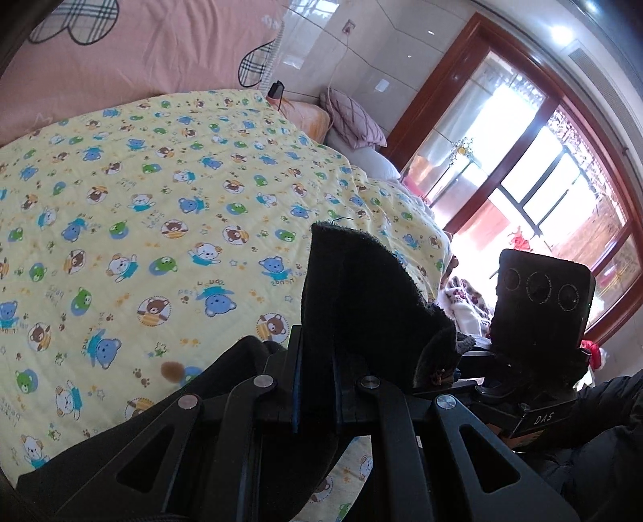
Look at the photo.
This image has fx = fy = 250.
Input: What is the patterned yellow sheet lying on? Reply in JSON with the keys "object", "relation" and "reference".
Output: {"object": "patterned yellow sheet", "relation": "on", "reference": "bed"}
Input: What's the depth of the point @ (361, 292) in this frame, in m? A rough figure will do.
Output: The camera sees the point @ (361, 292) at a depth of 0.09 metres.
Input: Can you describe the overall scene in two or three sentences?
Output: This is a bedroom with a bed covered in a pale yellow sheet printed with small cartoon animals, and a pink cover lies at the upper left. Pillows sit at the far end, near a light tiled wall and a brown-framed window or glass door letting in bright daylight. Black gripper parts fill the foreground, with a dark device on the right.
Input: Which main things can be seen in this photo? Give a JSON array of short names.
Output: ["bed", "cartoon-print sheet", "pink cover", "pillows", "tiled wall", "wall socket", "brown-framed glass panes", "black gripper", "dark device with round lenses"]
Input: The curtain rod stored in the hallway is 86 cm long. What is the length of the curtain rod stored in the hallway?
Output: The curtain rod is 86 cm long.
